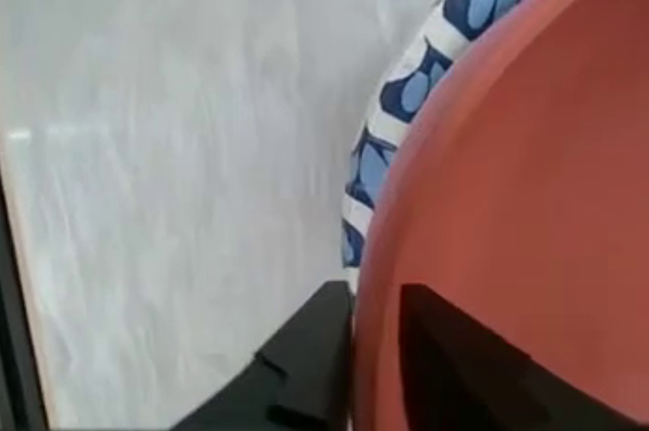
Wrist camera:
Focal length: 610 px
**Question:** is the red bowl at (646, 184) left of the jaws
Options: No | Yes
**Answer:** No

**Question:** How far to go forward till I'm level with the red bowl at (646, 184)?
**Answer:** 2.0 cm

